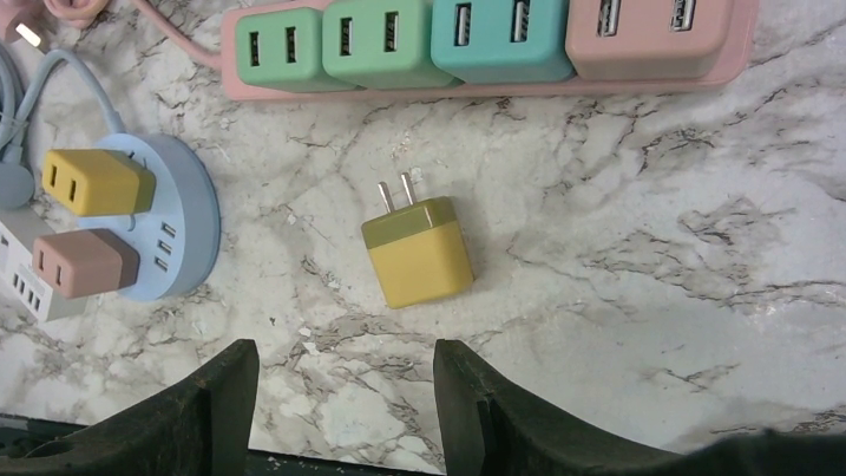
Q: Suppose a robot must pull the white power strip, not push it, so it ends up further off-centre in the image. Which side of the white power strip should the gripper hold, right or left?
A: left
Q: Starting from the centre of the picture, which direction leads away from the white power strip, left or right?
A: right
